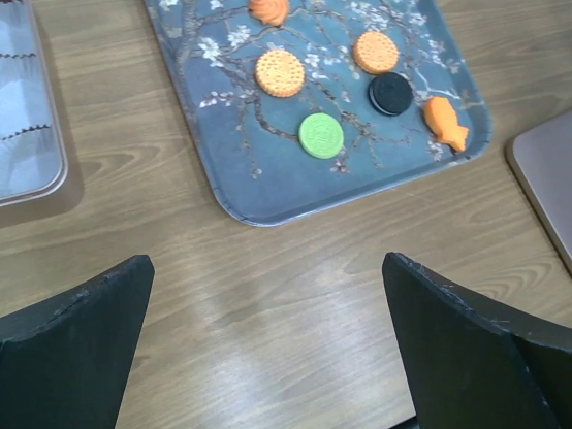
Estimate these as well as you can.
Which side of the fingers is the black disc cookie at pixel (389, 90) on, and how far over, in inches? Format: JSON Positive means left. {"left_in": -4.9}
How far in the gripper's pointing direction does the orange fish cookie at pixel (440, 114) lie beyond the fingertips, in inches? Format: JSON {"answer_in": 10.3}
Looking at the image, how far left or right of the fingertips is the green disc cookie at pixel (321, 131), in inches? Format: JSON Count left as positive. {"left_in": -2.0}
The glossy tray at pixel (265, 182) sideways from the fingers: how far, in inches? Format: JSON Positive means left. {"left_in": 0.1}
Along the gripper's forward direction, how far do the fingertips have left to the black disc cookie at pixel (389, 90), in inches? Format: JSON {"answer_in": 11.0}
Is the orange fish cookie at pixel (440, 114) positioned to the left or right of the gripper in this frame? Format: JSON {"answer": "right"}
